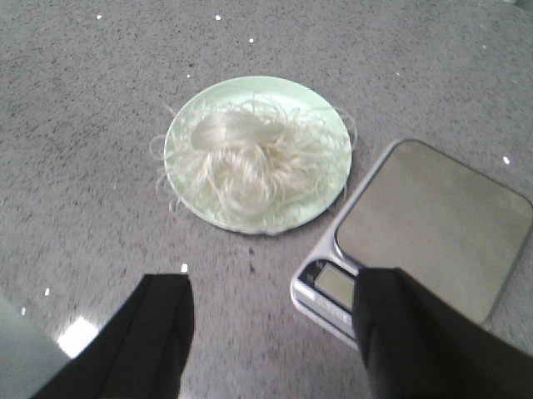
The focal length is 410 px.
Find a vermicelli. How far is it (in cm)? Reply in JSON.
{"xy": [251, 159], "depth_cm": 33.7}
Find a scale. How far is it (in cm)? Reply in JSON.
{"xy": [425, 233], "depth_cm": 35.0}
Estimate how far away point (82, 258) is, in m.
0.370
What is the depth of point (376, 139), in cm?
43.7
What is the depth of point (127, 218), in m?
0.390
